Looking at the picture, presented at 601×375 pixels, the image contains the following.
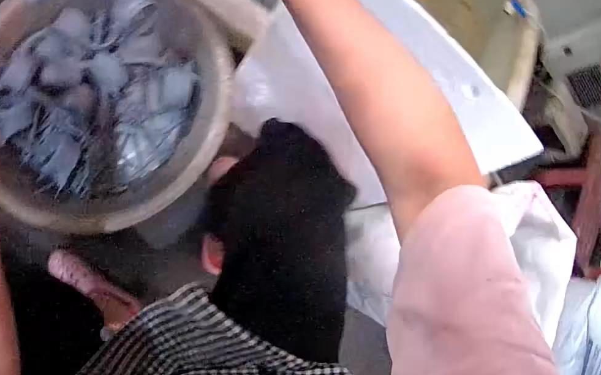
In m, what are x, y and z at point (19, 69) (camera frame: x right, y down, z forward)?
(-0.564, -0.248, 0.587)

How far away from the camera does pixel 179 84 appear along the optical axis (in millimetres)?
754

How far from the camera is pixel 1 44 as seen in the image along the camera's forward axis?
56.1cm

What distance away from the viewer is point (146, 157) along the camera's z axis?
2.576ft

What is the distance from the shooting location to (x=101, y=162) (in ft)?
2.288

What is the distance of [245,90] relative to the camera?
0.733 meters

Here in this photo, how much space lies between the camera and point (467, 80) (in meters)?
0.444

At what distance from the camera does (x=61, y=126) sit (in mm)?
647

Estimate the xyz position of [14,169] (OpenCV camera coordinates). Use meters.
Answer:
(-0.557, -0.031, 0.587)

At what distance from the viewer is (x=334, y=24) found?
248 mm

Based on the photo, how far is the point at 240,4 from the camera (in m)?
0.568
